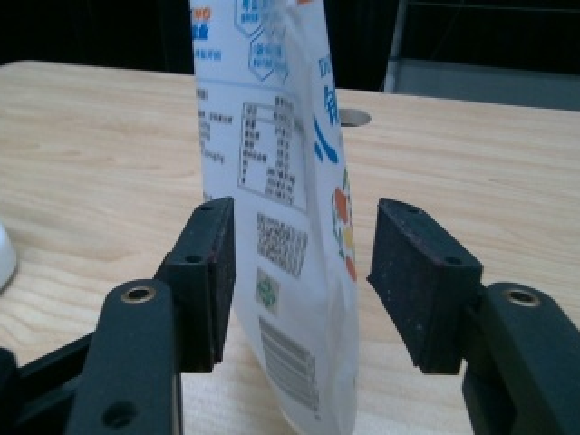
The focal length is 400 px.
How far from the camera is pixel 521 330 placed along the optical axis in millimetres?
62

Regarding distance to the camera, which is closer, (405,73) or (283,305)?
(283,305)

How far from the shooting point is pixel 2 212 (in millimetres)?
269

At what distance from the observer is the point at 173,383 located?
0.171ft

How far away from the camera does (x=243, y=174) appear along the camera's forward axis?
109mm

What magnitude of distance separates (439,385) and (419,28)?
59.93 inches

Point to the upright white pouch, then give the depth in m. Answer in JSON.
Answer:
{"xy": [289, 182], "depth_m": 0.104}

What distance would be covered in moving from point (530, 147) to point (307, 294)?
12.87 inches

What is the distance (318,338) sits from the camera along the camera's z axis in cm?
9.5

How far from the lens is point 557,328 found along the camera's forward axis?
6.3cm

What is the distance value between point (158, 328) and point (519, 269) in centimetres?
21.9

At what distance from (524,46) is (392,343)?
1.503m

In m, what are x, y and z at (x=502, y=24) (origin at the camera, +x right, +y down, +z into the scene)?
(0.706, -0.642, 1.330)

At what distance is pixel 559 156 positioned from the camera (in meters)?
0.329

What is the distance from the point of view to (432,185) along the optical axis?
0.963 feet

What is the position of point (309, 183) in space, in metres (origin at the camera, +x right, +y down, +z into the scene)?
(0.005, -0.008, 0.097)

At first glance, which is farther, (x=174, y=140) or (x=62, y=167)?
(x=174, y=140)

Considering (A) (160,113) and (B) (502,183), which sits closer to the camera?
(B) (502,183)
